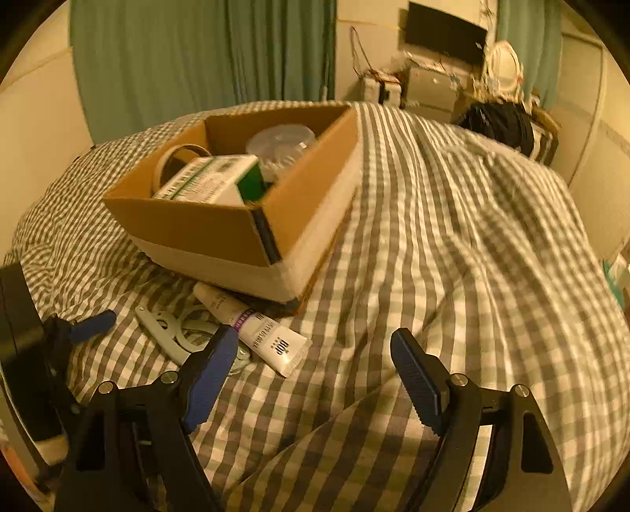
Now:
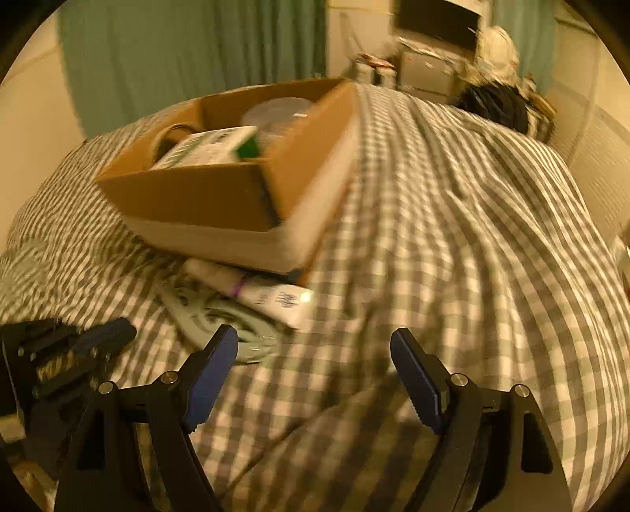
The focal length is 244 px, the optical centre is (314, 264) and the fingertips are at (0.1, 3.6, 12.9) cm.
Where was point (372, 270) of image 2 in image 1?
[366, 301]
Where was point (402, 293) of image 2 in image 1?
[393, 325]
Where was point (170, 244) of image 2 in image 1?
[174, 266]
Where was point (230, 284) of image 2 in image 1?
[231, 314]
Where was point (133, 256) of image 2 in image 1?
[138, 272]
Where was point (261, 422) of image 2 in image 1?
[256, 438]
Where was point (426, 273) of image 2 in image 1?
[418, 305]
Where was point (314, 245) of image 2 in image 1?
[312, 275]
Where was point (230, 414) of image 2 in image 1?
[227, 429]
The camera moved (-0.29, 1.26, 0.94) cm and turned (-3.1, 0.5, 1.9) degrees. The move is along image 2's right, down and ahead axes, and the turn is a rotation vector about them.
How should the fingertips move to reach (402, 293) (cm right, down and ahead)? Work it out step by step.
In image 1: (393, 325)
Lens distortion: too large to triangulate
Depth by eye ≈ 14.4 cm
Right of the camera ≈ 5.5 cm
Down from the camera ≈ 1.8 cm
From the fingertips = (right, down, depth) - fingertips = (5.5, 1.8, 14.4) - (0.1, 3.6, 12.9) = (5.4, -1.8, 1.5) cm
Is that point where the fingertips would close? no
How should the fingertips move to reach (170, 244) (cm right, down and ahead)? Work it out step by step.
In image 1: (174, 266)
Lens distortion: too large to triangulate
Depth by eye ≈ 18.8 cm
Right of the camera ≈ -12.8 cm
Down from the camera ≈ -1.8 cm
From the fingertips = (right, down, depth) - fingertips = (-12.8, -1.8, 18.8) - (0.1, 3.6, 12.9) = (-12.9, -5.4, 5.9) cm
Is that point where the fingertips would close? no
